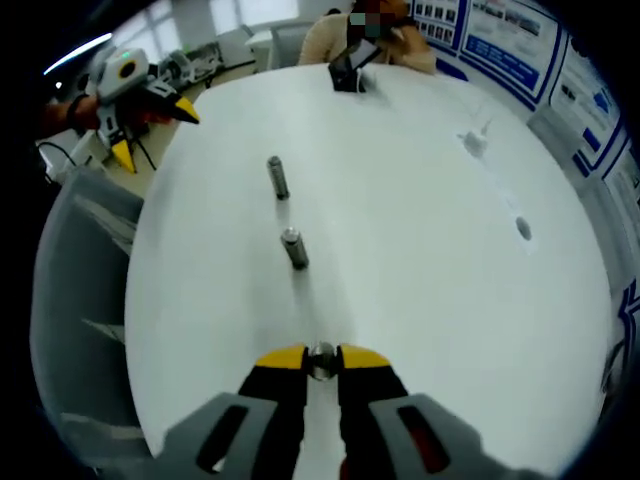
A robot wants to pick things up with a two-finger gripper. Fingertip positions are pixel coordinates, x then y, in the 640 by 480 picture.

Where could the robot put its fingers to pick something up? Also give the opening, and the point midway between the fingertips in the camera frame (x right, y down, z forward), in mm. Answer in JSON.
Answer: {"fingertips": [[276, 253], [316, 253]], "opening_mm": 34, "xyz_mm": [-23, 5, 179]}

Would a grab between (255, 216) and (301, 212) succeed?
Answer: No

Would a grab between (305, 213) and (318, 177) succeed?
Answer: No

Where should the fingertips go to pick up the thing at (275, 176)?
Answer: [[270, 197], [287, 166]]

